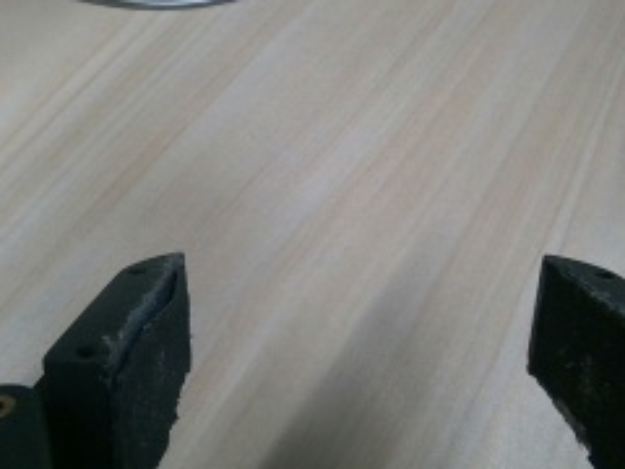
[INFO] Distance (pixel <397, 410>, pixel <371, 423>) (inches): 0.3
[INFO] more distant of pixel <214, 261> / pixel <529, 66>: pixel <529, 66>
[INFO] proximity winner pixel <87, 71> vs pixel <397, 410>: pixel <397, 410>
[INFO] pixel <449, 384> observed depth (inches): 5.5
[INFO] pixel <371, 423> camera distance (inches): 5.3
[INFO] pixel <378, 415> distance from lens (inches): 5.3
